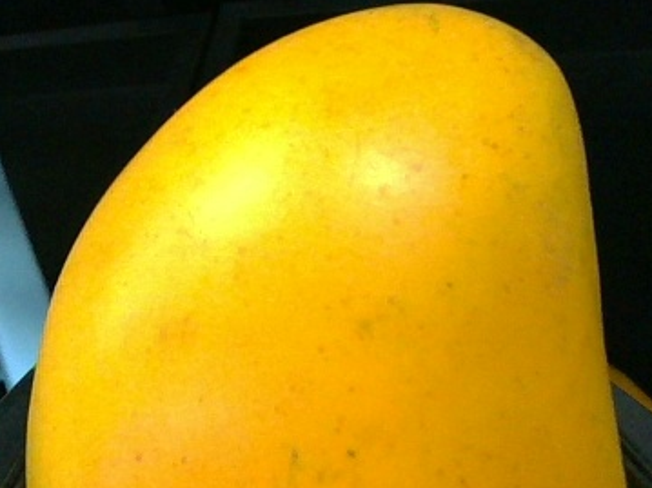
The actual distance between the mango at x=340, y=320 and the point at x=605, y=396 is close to 3 centimeters.
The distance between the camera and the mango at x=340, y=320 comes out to 6 centimeters.
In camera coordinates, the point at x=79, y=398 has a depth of 6 centimeters.
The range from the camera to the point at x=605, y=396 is 7 centimeters.
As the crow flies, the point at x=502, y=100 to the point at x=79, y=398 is 5 centimeters.
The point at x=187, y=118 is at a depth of 7 centimeters.
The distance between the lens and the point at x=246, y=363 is 6 centimeters.
